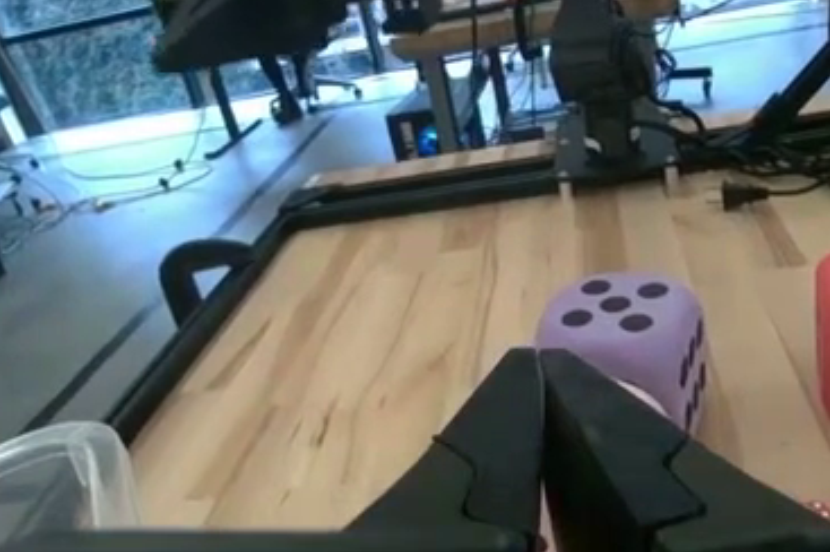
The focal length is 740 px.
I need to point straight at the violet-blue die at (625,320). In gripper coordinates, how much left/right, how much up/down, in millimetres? right by 67 and down by 110
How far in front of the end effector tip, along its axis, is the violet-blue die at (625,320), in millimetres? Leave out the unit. 253
